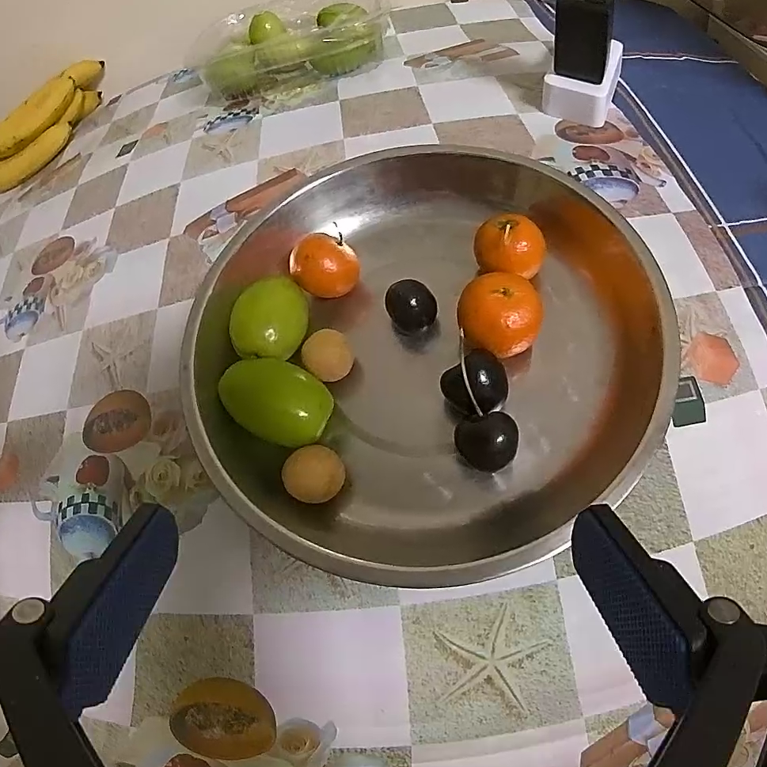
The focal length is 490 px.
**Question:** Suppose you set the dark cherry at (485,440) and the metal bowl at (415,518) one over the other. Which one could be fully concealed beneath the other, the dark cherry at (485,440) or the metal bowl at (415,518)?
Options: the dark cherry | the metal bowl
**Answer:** the dark cherry

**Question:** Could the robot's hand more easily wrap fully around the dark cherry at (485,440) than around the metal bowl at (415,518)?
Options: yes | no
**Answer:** yes

